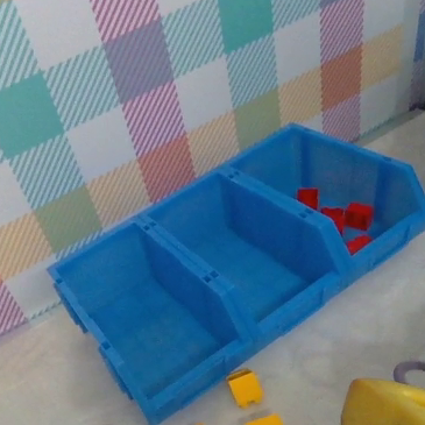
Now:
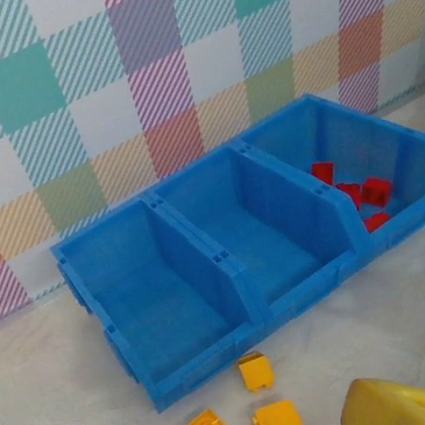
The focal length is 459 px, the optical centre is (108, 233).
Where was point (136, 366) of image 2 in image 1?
[130, 381]
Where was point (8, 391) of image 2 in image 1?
[4, 409]
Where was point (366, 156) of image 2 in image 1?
[348, 182]
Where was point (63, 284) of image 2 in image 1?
[59, 304]
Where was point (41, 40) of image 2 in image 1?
[41, 71]
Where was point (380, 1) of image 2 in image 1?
[358, 38]
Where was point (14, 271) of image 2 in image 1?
[11, 291]
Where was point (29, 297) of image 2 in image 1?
[25, 316]
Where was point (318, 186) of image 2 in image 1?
[302, 210]
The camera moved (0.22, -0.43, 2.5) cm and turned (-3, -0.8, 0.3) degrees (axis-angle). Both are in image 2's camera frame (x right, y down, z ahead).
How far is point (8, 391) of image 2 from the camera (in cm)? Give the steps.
Match in image 1: (4, 409)
Lens distortion: small
With the camera's turn undone = (4, 409) rotated by (3, 0.8, -0.3) degrees = (13, 382)
Shift in y = 382 - 391 = -9 px, too small to triangulate
Estimated depth: about 61.1 cm
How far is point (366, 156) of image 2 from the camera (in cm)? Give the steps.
Match in image 1: (348, 182)
Lens distortion: small
With the camera's turn undone = (348, 182) rotated by (3, 0.8, -0.3) degrees = (358, 156)
Shift in x = 358 - 366 = -8 px, too small to triangulate
Estimated depth: about 64.5 cm
